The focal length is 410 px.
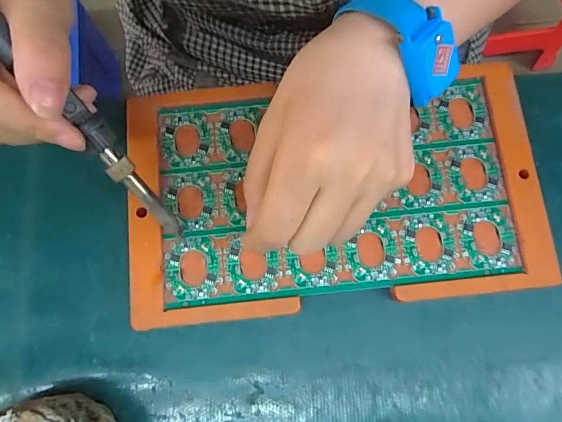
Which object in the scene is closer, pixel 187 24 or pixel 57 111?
pixel 57 111

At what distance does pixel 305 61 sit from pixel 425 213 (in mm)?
113

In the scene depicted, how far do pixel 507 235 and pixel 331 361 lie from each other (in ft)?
0.412

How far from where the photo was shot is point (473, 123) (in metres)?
0.251

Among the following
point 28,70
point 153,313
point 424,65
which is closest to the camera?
point 28,70

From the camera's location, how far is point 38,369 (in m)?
0.238

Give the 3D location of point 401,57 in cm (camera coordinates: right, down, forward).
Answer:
(5.7, -7.3, 19.3)

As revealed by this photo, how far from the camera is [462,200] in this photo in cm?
24.3

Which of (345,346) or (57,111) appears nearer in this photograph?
(57,111)

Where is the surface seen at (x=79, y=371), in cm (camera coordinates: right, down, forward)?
(-11.4, 9.1, 23.7)

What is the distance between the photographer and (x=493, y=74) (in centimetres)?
25.2

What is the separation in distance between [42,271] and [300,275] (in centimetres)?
15.3

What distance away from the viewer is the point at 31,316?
24.3cm

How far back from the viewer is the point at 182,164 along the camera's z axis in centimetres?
25.2

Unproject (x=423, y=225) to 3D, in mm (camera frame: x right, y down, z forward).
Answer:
(84, 8, 240)

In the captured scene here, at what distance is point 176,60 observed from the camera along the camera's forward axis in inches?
15.84

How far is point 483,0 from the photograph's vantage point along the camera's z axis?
0.238 meters

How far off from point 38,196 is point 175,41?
0.197 m

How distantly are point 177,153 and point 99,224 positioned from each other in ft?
0.210

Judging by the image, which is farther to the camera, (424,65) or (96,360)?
(96,360)

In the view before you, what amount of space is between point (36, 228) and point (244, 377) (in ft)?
0.506

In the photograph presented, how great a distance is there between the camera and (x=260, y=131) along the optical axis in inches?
8.08

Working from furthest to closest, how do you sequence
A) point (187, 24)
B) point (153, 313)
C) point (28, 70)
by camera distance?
1. point (187, 24)
2. point (153, 313)
3. point (28, 70)
